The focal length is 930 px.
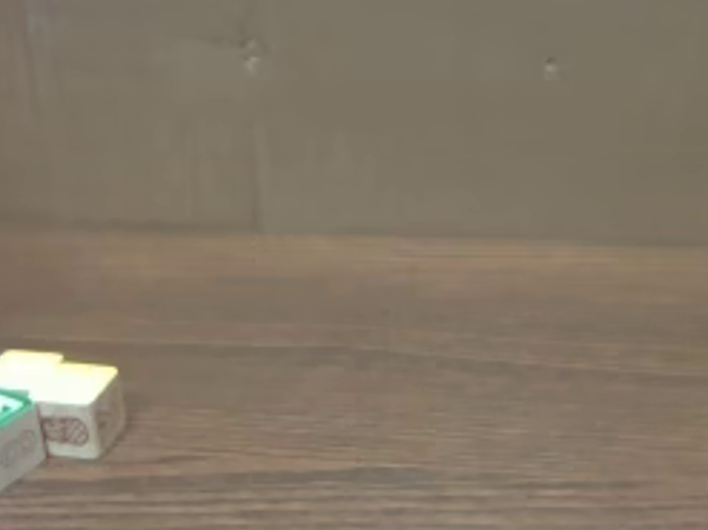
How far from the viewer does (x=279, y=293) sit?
56.5 cm

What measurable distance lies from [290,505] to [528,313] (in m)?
0.20

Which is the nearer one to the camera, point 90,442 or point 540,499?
point 540,499

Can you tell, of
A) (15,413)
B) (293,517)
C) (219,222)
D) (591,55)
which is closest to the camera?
(293,517)

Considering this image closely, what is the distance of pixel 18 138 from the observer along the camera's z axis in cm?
65.8

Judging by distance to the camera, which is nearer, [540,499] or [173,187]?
[540,499]

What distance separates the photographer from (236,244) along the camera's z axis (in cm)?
63.0

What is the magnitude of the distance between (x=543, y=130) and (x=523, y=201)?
0.168 feet

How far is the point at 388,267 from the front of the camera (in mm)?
594

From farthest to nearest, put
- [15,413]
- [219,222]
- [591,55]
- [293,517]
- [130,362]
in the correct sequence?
[219,222] → [591,55] → [130,362] → [15,413] → [293,517]

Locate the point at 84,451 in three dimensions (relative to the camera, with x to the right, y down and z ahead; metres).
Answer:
(-0.118, 0.083, 0.422)

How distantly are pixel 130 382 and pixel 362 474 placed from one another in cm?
14.2

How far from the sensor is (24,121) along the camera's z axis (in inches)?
25.62

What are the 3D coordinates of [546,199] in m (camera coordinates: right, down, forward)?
(0.128, -0.044, 0.610)

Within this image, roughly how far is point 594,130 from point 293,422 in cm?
28.1

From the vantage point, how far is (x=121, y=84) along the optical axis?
626mm

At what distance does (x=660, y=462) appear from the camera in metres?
0.40

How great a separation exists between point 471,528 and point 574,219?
29.7 cm

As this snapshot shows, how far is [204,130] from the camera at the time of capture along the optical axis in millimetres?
630

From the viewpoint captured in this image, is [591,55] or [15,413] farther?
[591,55]

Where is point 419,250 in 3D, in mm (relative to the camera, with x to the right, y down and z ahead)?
(45, -9, 615)

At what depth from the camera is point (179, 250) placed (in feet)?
2.06

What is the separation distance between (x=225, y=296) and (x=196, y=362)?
0.08 metres
